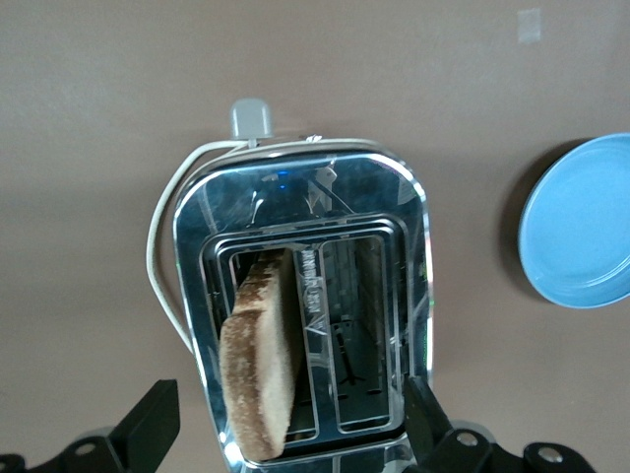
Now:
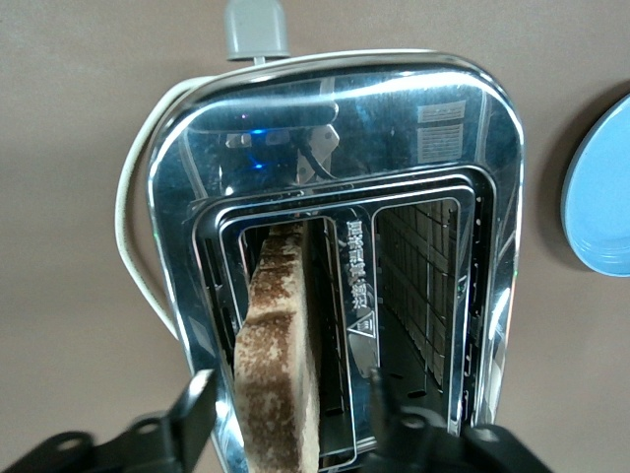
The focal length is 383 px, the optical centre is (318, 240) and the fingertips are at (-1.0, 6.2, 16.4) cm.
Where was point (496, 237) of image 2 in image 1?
[410, 263]
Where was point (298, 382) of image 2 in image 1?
[263, 354]
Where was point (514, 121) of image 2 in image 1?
[415, 186]
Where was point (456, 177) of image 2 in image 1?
[378, 222]
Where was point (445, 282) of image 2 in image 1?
[381, 297]
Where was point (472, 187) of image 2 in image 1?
[391, 228]
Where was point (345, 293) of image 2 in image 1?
[303, 301]
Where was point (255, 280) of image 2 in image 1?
[241, 289]
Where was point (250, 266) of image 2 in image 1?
[239, 280]
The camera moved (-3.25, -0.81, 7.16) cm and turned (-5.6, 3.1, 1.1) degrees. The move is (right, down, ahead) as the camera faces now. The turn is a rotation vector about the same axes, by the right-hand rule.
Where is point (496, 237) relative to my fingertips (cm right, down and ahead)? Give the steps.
Same point in image 1: (410, 263)
Lens distortion: small
Corrected for the turn = (410, 263) rotated by (5.6, -3.1, -1.1) degrees = (388, 224)
Shift in x = 388 − 496 = -108 px
Pixels from centre = 388 − 318 = 70 px
Depth = (focal length × move right − pixels from centre × move ahead) ÷ shift = (383 × (-3.25) − 70 × 7.16) ÷ (-108) = (-1244.75 − 501.2) ÷ (-108) = -1745.95 ÷ (-108) = 16.2 cm
Right of the camera = (x − centre x) × depth ÷ focal length = (496 − 318) × 16.2 ÷ 383 = 7.5 cm
Down from the camera = (y − centre y) × depth ÷ focal length = (237 − 240) × 16.2 ÷ 383 = -0.1 cm
Offset = (right, down, depth) − fingertips = (7.5, -0.1, 16.2) − (-1.0, 6.2, 16.4) = (8.5, -6.3, -0.2) cm
Is that point where the fingertips would close? no
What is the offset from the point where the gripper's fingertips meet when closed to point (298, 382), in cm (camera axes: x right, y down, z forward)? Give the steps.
Same point in image 1: (263, 354)
Lens distortion: small
Corrected for the turn = (263, 354) rotated by (5.6, -3.1, -1.1) degrees = (245, 316)
Shift in y = 316 − 382 = -66 px
Pixels from centre = 316 − 240 = 76 px
Depth = (focal length × move down − pixels from centre × move ahead) ÷ shift = (383 × (-0.81) − 76 × 7.16) ÷ (-66) = (-310.23 − 544.16) ÷ (-66) = -854.39 ÷ (-66) = 12.9 cm
Right of the camera = (x − centre x) × depth ÷ focal length = (298 − 318) × 12.9 ÷ 383 = -0.7 cm
Down from the camera = (y − centre y) × depth ÷ focal length = (382 − 240) × 12.9 ÷ 383 = 4.8 cm
Offset = (right, down, depth) − fingertips = (-0.7, 4.8, 12.9) − (-1.0, 6.2, 16.4) = (0.3, -1.4, -3.5) cm
Is that point where the fingertips would close? maybe
